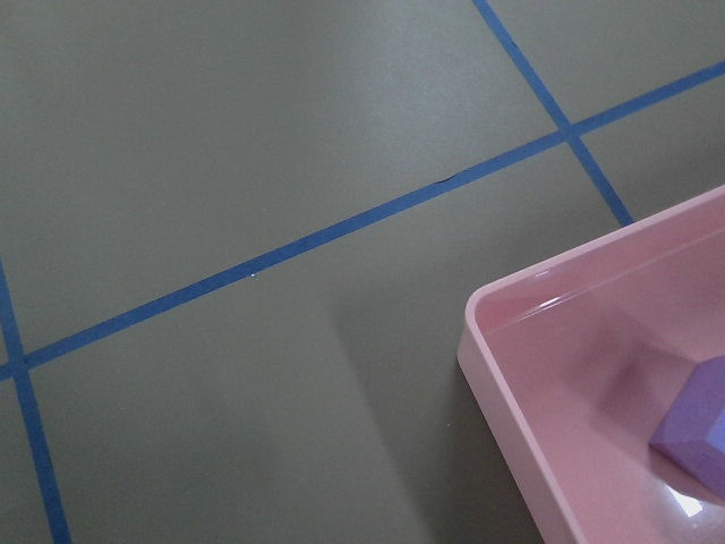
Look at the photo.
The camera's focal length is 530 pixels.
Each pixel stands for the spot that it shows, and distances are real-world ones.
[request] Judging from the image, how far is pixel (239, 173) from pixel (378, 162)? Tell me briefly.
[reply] Pixel (239, 173) and pixel (378, 162) are 9.9 cm apart.
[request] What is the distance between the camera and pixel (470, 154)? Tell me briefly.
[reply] The camera depth at pixel (470, 154) is 37.3 cm.
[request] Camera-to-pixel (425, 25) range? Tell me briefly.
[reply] The range from the camera to pixel (425, 25) is 40.4 cm.
